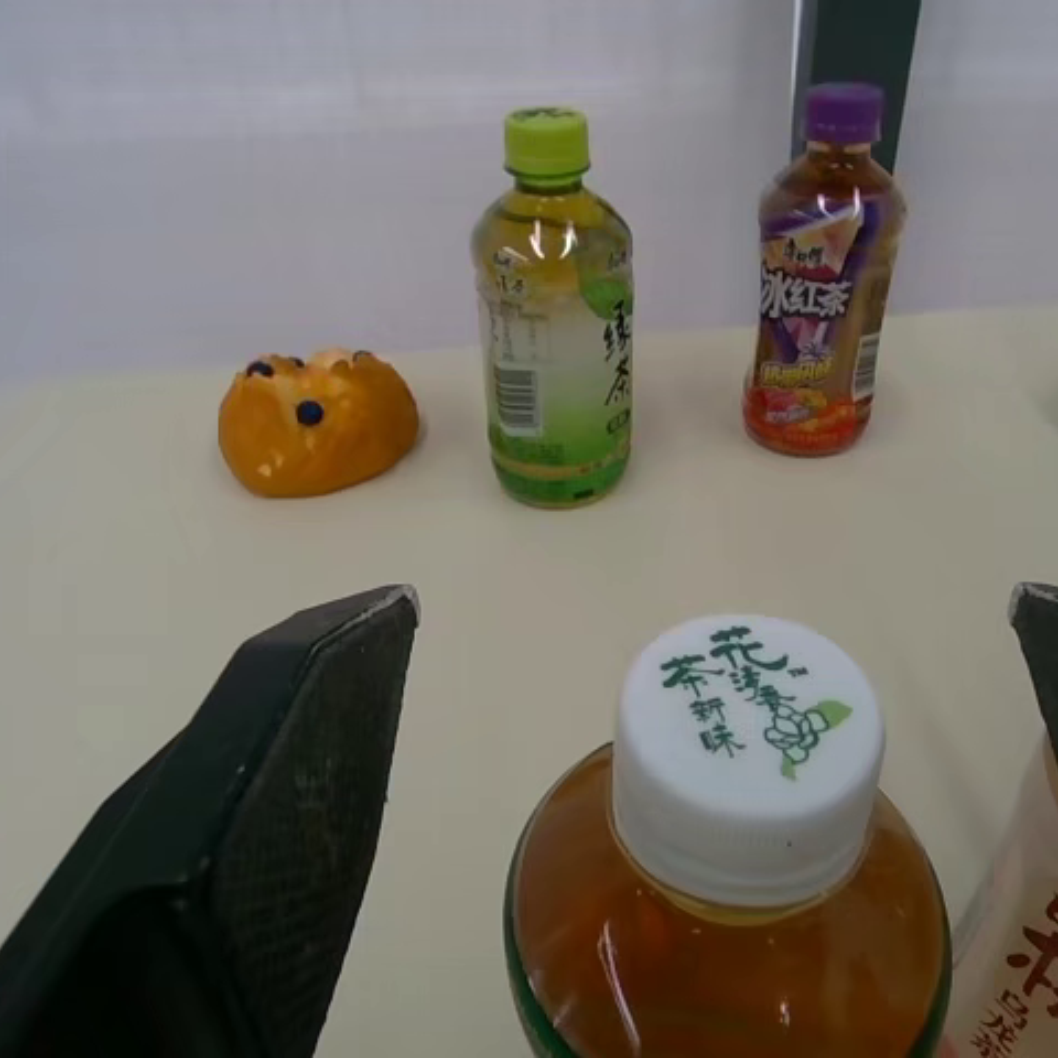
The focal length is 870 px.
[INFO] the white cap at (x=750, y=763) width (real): 2.7 cm
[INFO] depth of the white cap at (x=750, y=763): 8.6 cm
